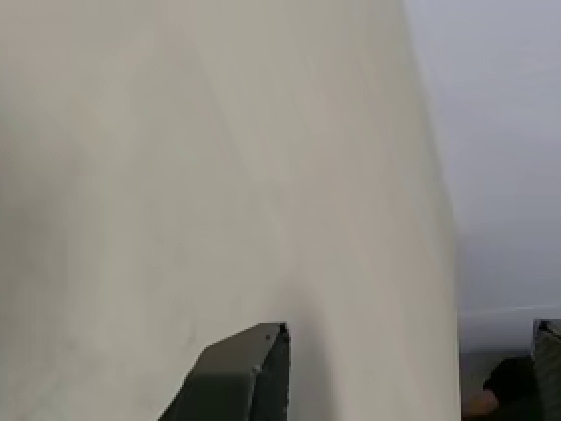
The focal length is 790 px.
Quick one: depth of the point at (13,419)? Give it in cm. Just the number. 12.4
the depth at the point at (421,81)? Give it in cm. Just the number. 77.5
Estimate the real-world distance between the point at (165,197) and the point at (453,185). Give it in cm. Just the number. 69.0
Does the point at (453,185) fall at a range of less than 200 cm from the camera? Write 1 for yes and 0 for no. 1
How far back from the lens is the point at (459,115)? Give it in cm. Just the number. 79.3
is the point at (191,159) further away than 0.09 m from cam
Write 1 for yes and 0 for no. 1
